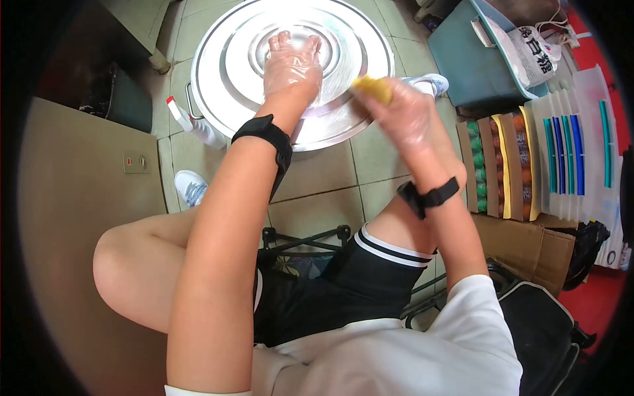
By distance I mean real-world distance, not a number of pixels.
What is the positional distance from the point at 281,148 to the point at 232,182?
0.218 ft

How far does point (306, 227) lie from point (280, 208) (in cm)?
10.0

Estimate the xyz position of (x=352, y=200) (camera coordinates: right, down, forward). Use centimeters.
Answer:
(8.2, 1.5, 65.6)

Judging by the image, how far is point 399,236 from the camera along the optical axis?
360 mm

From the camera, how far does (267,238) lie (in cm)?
60.5

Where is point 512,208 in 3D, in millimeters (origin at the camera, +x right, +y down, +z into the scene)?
(723, 50, 537)

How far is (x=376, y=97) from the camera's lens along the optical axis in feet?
0.82

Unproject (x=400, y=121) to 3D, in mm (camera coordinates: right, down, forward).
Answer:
(103, -103, 256)

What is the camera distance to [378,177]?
673 mm

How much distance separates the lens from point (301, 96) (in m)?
0.23

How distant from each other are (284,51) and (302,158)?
15.60 inches

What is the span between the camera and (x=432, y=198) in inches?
10.81

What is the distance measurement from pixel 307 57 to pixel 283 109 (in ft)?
0.32

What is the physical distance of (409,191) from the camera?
321 millimetres

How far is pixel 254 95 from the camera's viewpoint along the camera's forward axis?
0.26m

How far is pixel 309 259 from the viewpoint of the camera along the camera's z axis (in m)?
0.44
